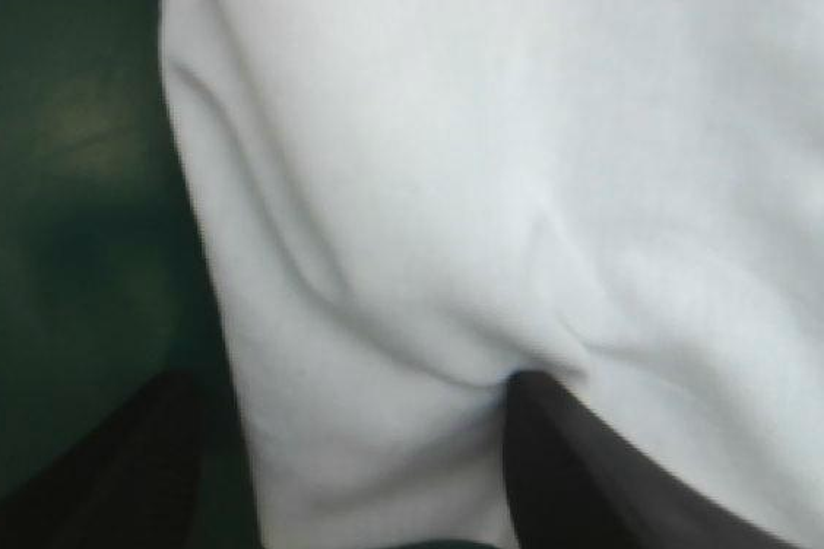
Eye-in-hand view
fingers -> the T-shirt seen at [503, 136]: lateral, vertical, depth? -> Right by 0.8 in, then up by 1.9 in, then forward by 0.2 in.
